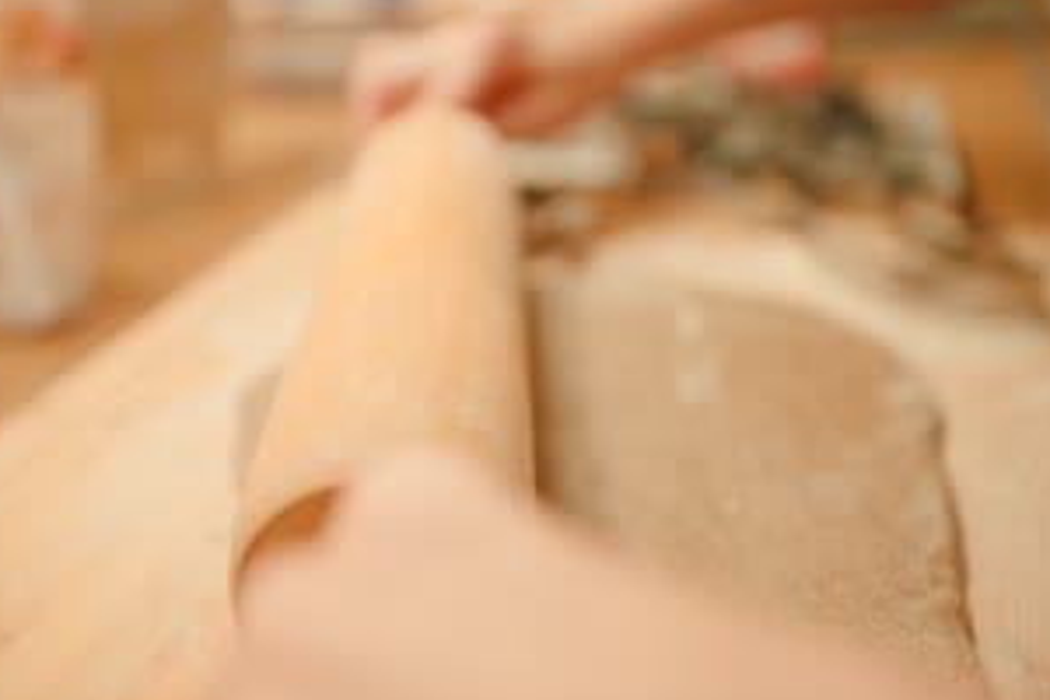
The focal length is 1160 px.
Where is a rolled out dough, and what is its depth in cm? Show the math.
Pixel: (754, 456)
Edge pixels: (533, 316), (964, 596)
Size in pixels = √((964 - 533)² + (596 - 316)²) = 514 px
Actual size ≈ 14.7 cm
Depth = focal length × actual size / size in pixels = 1160 × 14.7 / 514 = 33.2 cm
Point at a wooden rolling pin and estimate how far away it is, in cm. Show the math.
Pixel: (400, 330)
Edge pixels: (236, 586), (488, 127)
Size in pixels = √((488 - 236)² + (586 - 127)²) = 524 px
Actual size ≈ 13.6 cm
Depth = focal length × actual size / size in pixels = 1160 × 13.6 / 524 = 30.1 cm
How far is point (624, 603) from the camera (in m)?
0.20
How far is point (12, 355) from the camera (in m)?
0.42
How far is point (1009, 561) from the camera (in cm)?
30.6
